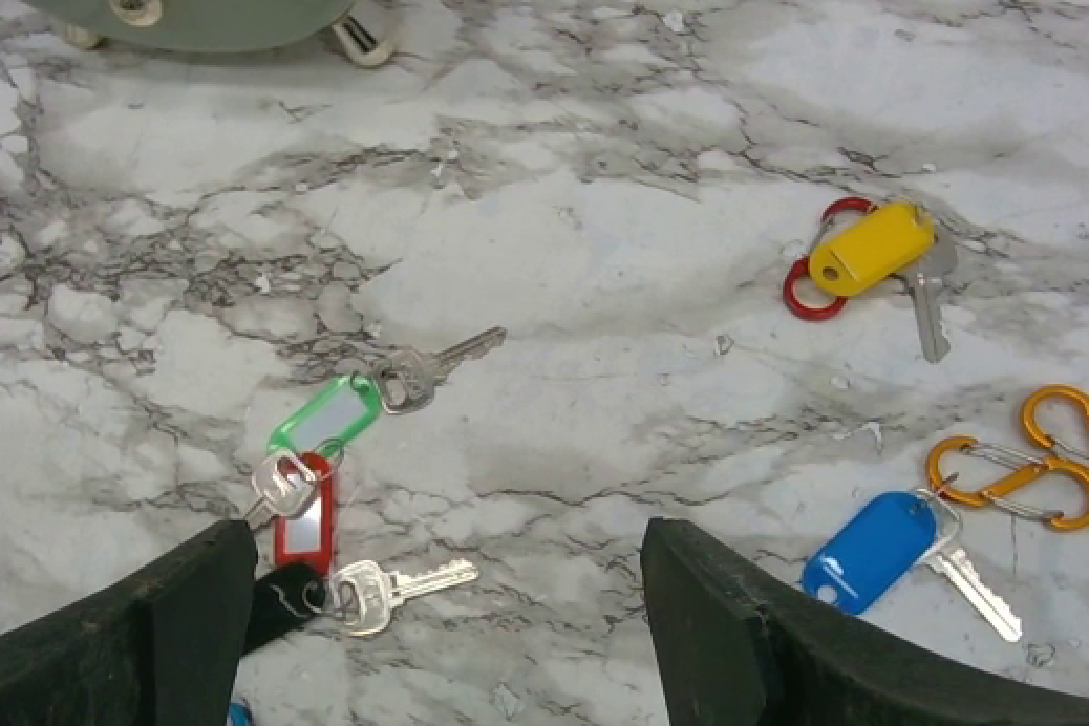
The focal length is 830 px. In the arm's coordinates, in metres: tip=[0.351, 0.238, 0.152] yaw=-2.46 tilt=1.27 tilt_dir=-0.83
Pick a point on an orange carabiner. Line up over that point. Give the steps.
Orange carabiner: at (1029, 466)
Spot straight below the gripper: (538, 640)
Error right in the image: about 0.160 m
Error up in the image: about 0.047 m
Image right, in the arm's axes = (cos(yaw), sin(yaw)) = (cos(-2.46), sin(-2.46)) = (-0.777, -0.630)
Image up, in the arm's axes = (-sin(yaw), cos(yaw)) = (0.630, -0.777)
Move = error right * image right + error up * image up = 0.160 * (-0.777, -0.630) + 0.047 * (0.630, -0.777) = (-0.095, -0.137) m
Goal = tip + move = (0.351, 0.238) + (-0.095, -0.137) = (0.256, 0.101) m
Distance to move = sqrt((-0.095)^2 + (-0.137)^2) = 0.167 m
Lined up before the move (within 0.02 m)? 0.167 >= 0.02, so no
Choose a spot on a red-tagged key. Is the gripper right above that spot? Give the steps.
Red-tagged key: at (305, 540)
Spot straight below the gripper: (538, 640)
Error right in the image: about -0.082 m
Error up in the image: about 0.038 m
Image right, in the arm's axes = (cos(yaw), sin(yaw)) = (cos(-2.46), sin(-2.46)) = (-0.777, -0.630)
Image up, in the arm's axes = (-sin(yaw), cos(yaw)) = (0.630, -0.777)
Move = error right * image right + error up * image up = -0.082 * (-0.777, -0.630) + 0.038 * (0.630, -0.777) = (0.088, 0.022) m
Goal = tip + move = (0.351, 0.238) + (0.088, 0.022) = (0.439, 0.260) m
Distance to move = sqrt(0.088^2 + 0.022^2) = 0.091 m
Lined up (within 0.02 m)? 0.091 >= 0.02, so no
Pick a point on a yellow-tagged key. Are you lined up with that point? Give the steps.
Yellow-tagged key: at (892, 236)
Spot straight below the gripper: (538, 640)
Error right in the image: about 0.131 m
Error up in the image: about 0.130 m
Image right, in the arm's axes = (cos(yaw), sin(yaw)) = (cos(-2.46), sin(-2.46)) = (-0.777, -0.630)
Image up, in the arm's axes = (-sin(yaw), cos(yaw)) = (0.630, -0.777)
Move = error right * image right + error up * image up = 0.131 * (-0.777, -0.630) + 0.130 * (0.630, -0.777) = (-0.020, -0.184) m
Goal = tip + move = (0.351, 0.238) + (-0.020, -0.184) = (0.331, 0.054) m
Distance to move = sqrt((-0.020)^2 + (-0.184)^2) = 0.185 m
Lined up (within 0.02 m)? 0.185 >= 0.02, so no
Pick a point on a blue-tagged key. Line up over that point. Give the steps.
Blue-tagged key: at (873, 550)
Spot straight below the gripper: (538, 640)
Error right in the image: about 0.108 m
Error up in the image: about 0.022 m
Image right, in the arm's axes = (cos(yaw), sin(yaw)) = (cos(-2.46), sin(-2.46)) = (-0.777, -0.630)
Image up, in the arm's axes = (-sin(yaw), cos(yaw)) = (0.630, -0.777)
Move = error right * image right + error up * image up = 0.108 * (-0.777, -0.630) + 0.022 * (0.630, -0.777) = (-0.070, -0.085) m
Goal = tip + move = (0.351, 0.238) + (-0.070, -0.085) = (0.281, 0.153) m
Distance to move = sqrt((-0.070)^2 + (-0.085)^2) = 0.110 m
Lined up before the move (within 0.02 m)? 0.110 >= 0.02, so no
